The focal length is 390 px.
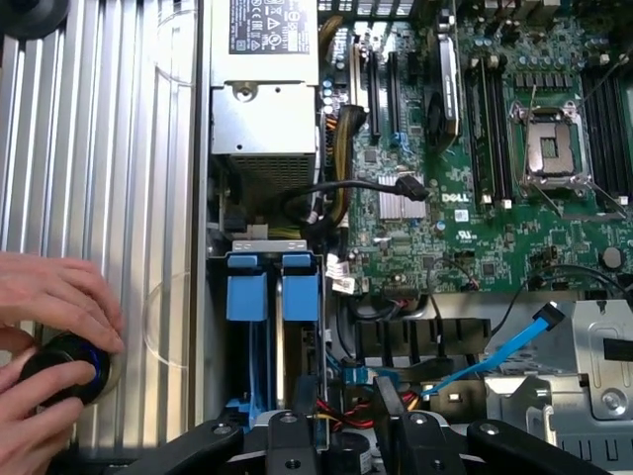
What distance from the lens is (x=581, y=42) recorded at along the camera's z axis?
1.362 feet

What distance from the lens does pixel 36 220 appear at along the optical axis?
1.295ft

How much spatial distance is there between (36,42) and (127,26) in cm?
9.9

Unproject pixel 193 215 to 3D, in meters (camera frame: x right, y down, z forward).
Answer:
(-0.070, -0.015, 0.224)

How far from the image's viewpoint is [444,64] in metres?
0.330

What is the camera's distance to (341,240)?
32.9 centimetres

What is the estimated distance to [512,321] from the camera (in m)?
0.382

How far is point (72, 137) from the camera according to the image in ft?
1.343

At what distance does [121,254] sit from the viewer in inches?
15.47

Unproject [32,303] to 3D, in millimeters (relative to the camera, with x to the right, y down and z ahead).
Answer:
(-217, 47, 294)

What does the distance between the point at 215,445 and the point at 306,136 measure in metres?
0.186

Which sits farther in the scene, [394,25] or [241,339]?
[394,25]

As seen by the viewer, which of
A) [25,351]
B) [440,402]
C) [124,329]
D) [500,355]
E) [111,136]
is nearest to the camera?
[500,355]

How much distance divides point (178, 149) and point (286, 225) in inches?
6.10

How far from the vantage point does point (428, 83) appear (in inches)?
14.57

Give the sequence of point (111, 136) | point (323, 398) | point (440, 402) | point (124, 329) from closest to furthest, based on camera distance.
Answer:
point (323, 398) < point (440, 402) < point (124, 329) < point (111, 136)

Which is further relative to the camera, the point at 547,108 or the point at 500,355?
the point at 547,108

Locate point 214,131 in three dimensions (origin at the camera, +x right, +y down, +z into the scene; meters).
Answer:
(-0.061, -0.067, 0.235)

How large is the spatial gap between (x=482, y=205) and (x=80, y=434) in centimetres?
44.6

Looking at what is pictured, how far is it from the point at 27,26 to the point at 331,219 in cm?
40.6

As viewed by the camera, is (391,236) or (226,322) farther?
(391,236)

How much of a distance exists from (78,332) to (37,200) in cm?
17.1

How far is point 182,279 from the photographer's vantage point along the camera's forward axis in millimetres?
391
